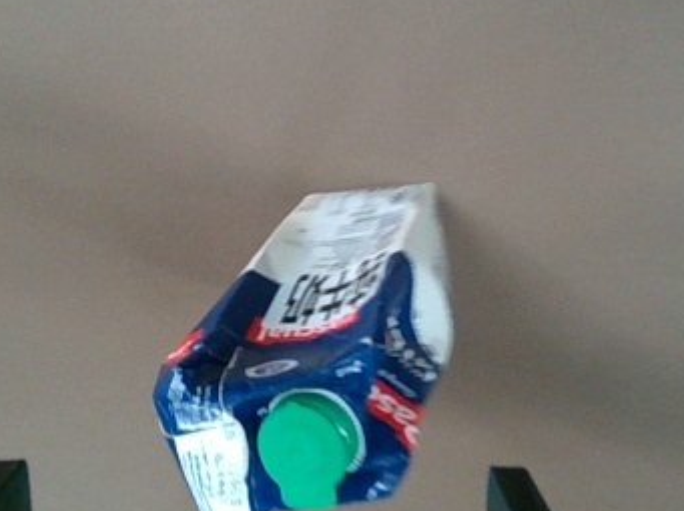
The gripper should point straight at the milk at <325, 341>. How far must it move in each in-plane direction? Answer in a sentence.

The planar move that aligns the end effector with the milk at <325, 341> is 1.4 cm to the right and 0.1 cm up.

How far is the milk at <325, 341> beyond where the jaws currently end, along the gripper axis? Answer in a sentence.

The fingertips would draw level with the milk at <325, 341> after a forward move of 10.3 cm.

